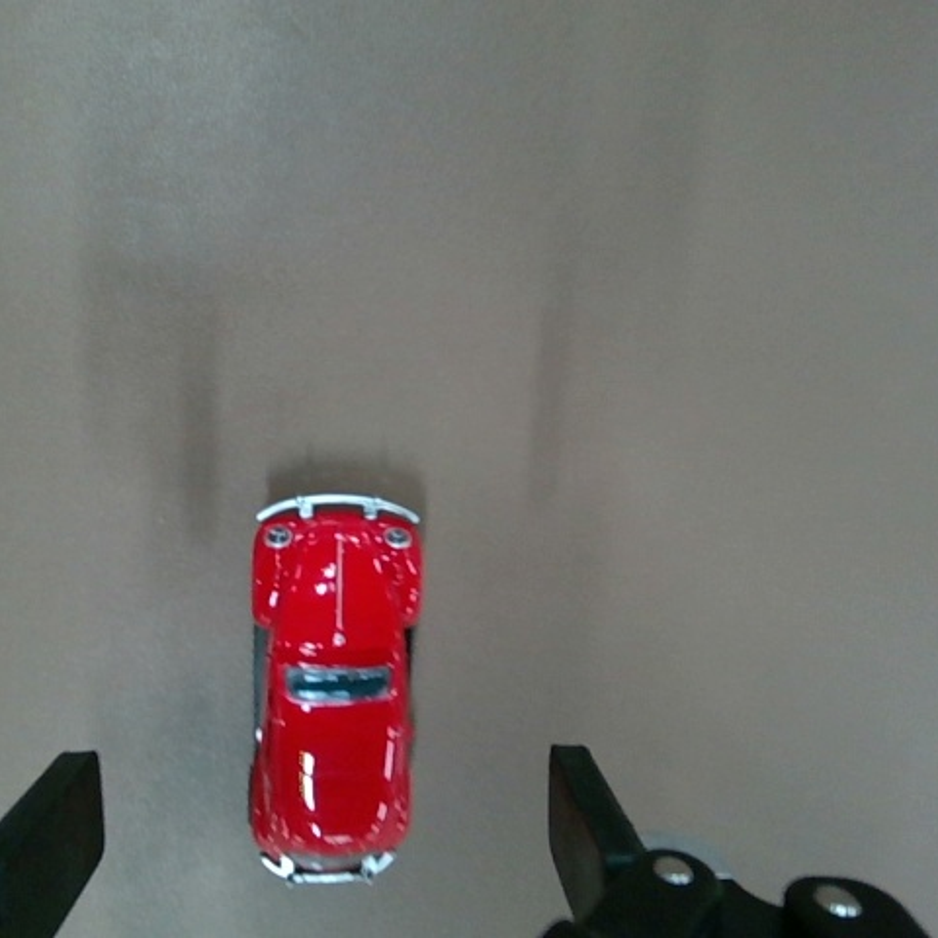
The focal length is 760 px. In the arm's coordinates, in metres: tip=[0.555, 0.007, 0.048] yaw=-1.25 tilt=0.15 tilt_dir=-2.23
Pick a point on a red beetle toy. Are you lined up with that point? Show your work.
Red beetle toy: at (333, 684)
Spot straight below the gripper: (326, 697)
Offset right in the picture: about 0.002 m
Offset up in the picture: about 0.003 m
Picture right, in the arm's axes = (cos(yaw), sin(yaw)) = (cos(-1.25), sin(-1.25)) = (0.315, -0.949)
Picture up, in the arm's axes = (-sin(yaw), cos(yaw)) = (0.949, 0.315)
Move = offset right * picture right + offset up * picture up = 0.002 * (0.315, -0.949) + 0.003 * (0.949, 0.315) = (0.003, -0.001) m
Target = tip + move = (0.555, 0.007) + (0.003, -0.001) = (0.558, 0.006) m
Length of the move = sqrt(0.003^2 + (-0.001)^2) = 0.003 m
Lined up (within 0.02 m)? 0.003 < 0.02, so yes
